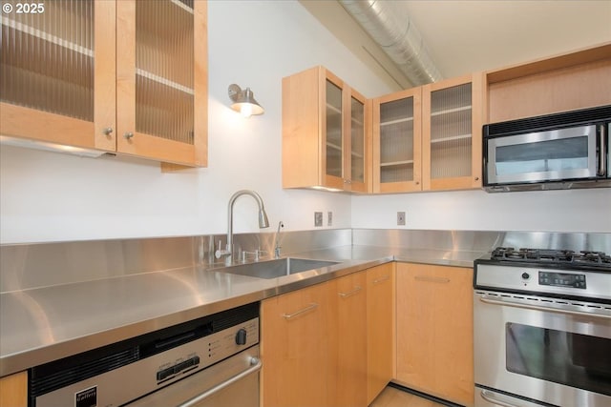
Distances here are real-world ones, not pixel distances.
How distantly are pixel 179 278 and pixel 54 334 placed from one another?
58 centimetres

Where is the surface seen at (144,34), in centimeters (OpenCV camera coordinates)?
(-58, -61, 110)

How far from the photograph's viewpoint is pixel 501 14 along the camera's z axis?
89.5 inches

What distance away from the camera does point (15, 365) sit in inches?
21.6

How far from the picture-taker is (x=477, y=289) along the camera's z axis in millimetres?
1700

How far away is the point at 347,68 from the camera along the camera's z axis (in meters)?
2.78

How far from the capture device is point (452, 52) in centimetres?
281

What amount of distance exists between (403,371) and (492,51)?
2823mm

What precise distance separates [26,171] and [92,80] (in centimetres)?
40

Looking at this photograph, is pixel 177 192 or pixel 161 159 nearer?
pixel 161 159

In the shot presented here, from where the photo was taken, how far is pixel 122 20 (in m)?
0.99

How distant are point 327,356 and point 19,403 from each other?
3.56ft

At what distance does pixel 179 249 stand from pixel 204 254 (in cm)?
14

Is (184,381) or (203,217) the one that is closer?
(184,381)

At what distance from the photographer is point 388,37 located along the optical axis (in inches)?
85.7

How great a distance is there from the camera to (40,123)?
818 mm

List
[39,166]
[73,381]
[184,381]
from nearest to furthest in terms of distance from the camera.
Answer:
[73,381], [184,381], [39,166]

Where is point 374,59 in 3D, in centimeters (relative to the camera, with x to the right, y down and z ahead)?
(68, -141, 299)

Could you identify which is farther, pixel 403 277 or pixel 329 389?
pixel 403 277

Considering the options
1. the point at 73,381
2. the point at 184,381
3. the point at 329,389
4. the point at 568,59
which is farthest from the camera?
the point at 568,59

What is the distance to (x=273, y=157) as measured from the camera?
2.04m

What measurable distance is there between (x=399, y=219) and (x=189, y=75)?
2.03 metres

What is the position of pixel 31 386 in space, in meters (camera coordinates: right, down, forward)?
(-0.53, 0.35, 0.59)
